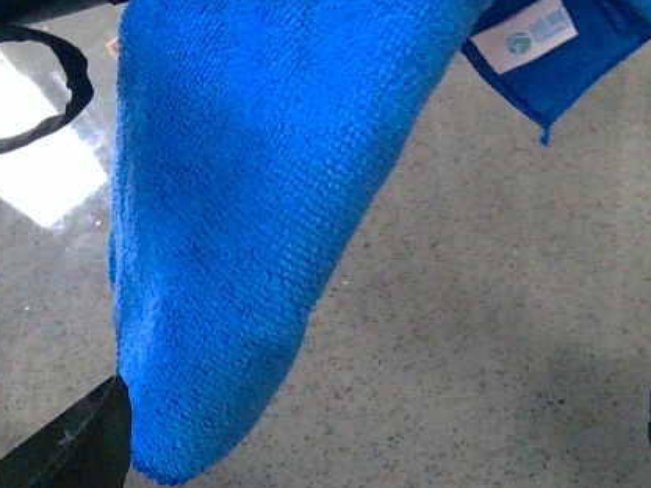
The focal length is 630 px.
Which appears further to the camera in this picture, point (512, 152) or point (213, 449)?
point (512, 152)

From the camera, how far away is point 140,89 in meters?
0.165

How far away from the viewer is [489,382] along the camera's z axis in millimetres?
344

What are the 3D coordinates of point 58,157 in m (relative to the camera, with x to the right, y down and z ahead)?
(-0.286, -0.093, 0.668)

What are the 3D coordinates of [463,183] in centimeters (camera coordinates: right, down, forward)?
(10.0, -4.3, 45.2)

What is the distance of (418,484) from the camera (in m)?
0.320

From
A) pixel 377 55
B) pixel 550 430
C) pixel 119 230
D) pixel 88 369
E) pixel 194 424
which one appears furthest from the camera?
pixel 88 369

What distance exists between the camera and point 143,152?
16.5 centimetres

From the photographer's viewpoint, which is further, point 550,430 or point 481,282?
point 481,282

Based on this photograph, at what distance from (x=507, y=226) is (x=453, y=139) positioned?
102 mm

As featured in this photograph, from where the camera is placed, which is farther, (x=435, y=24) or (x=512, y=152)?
(x=512, y=152)

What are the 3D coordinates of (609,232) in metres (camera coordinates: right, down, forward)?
(0.176, -0.007, 0.385)

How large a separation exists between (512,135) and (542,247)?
0.376ft

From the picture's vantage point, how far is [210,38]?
0.153m

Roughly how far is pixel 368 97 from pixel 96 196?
515 mm

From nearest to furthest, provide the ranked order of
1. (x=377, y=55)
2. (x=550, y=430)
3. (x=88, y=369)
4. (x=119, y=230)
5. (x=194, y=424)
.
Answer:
(x=377, y=55)
(x=194, y=424)
(x=119, y=230)
(x=550, y=430)
(x=88, y=369)

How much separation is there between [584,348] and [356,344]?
133mm

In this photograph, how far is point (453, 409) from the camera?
1.118ft

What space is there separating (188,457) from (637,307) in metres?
0.282

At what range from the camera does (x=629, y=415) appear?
30.9 cm

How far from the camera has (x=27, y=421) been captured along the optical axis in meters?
0.437

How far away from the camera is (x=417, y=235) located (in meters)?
0.432

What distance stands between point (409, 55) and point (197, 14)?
5.5cm
